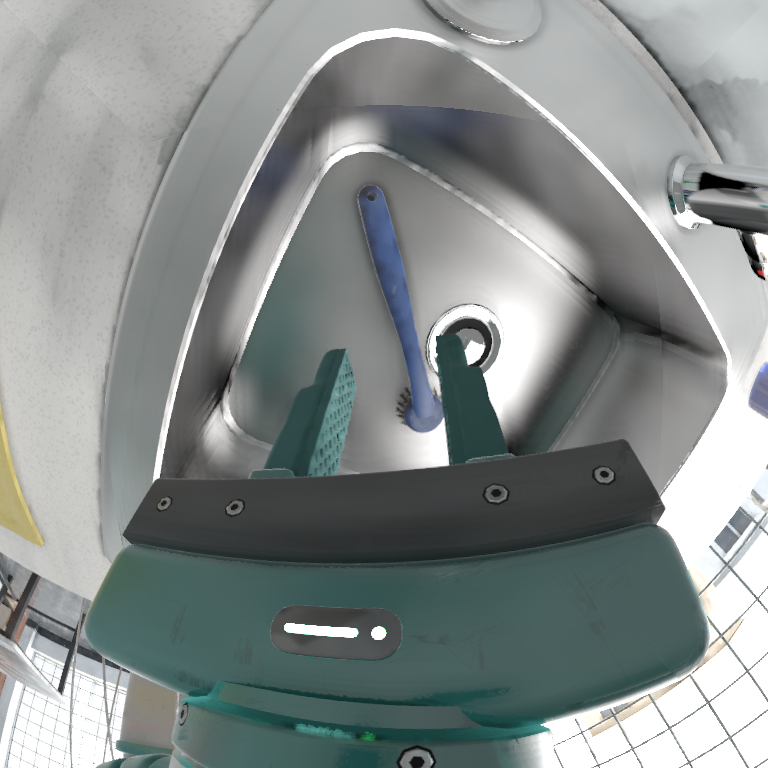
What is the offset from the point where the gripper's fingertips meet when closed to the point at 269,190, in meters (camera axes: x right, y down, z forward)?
(-0.064, -0.090, 0.006)

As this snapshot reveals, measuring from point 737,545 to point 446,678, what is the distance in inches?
359.80

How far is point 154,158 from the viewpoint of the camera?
0.109m

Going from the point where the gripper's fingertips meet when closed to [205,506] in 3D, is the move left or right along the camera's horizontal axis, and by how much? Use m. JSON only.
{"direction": "left", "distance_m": 0.042}

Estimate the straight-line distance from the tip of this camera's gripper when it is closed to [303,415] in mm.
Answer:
55

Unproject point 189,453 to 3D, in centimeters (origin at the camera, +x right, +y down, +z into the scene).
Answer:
(-15.7, 5.6, 25.3)

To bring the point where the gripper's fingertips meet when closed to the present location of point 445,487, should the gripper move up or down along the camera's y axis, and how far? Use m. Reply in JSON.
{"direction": "down", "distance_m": 0.028}

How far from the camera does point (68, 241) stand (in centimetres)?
11.2

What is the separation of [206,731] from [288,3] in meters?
0.216

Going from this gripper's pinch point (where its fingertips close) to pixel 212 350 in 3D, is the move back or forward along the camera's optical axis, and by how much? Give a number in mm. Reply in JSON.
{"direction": "forward", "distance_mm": 56}

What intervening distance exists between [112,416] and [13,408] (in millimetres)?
89

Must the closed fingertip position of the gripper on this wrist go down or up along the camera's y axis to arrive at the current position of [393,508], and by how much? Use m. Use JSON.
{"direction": "down", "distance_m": 0.031}

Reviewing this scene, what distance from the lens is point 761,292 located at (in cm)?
21.0

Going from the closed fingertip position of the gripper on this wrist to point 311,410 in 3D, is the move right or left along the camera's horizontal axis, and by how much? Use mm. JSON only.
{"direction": "left", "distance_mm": 28}

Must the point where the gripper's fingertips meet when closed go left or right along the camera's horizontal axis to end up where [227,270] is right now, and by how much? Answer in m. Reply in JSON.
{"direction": "left", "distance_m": 0.083}

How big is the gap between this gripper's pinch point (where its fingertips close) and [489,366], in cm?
25.4

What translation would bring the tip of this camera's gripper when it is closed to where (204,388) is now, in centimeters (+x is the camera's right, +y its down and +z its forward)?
(-13.2, 1.3, 7.7)

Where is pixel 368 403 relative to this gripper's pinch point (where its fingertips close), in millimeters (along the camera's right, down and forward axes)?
(-21, 30, 220)

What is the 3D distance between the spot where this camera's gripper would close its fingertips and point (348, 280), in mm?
188

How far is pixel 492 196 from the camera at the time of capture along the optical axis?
0.891ft
